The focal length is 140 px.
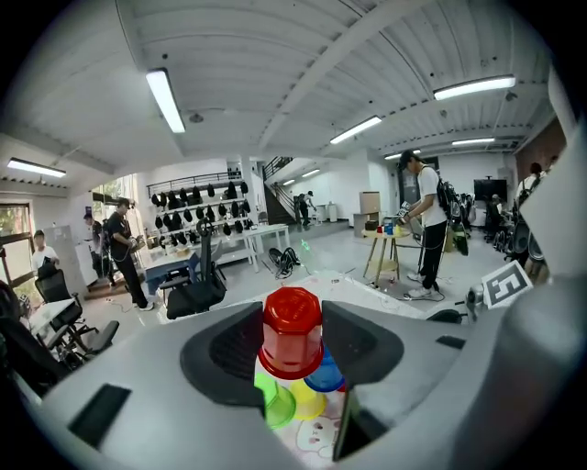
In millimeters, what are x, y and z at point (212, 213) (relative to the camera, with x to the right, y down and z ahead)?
(-1595, -464, 2585)

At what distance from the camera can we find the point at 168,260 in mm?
1586

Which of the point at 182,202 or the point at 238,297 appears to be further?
the point at 182,202

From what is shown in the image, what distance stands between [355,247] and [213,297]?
3.143 meters

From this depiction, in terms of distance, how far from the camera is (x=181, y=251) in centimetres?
173.8

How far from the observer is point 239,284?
217.7 centimetres

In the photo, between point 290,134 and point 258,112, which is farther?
point 290,134

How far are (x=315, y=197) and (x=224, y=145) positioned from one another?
4384mm

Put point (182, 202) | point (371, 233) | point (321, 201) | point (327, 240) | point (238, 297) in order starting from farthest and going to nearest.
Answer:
point (321, 201)
point (327, 240)
point (182, 202)
point (238, 297)
point (371, 233)

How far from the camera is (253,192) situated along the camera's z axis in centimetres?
326.2

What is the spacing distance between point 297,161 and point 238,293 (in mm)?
5147

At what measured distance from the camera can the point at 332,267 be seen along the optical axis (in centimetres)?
241.8

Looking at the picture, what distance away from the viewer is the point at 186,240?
2454mm

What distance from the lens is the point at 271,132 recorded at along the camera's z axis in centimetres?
249.9

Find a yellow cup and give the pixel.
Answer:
(308, 400)

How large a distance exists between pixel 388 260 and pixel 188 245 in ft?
11.625

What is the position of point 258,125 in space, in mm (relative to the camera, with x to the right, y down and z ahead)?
(-676, -2285, 2379)

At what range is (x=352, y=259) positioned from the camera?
260.5cm
